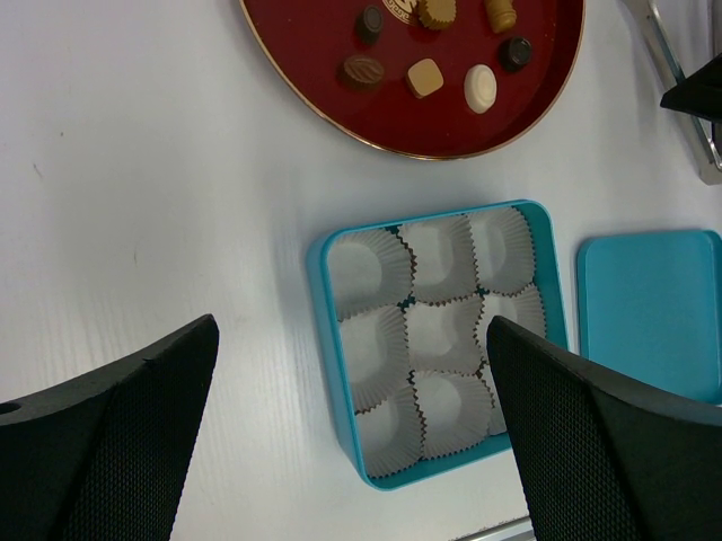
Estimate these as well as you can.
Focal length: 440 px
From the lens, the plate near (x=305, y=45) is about 32.9 cm away.
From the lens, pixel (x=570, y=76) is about 37.7 cm away.
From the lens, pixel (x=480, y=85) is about 36.4 cm away.
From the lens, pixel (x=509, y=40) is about 37.4 cm away.
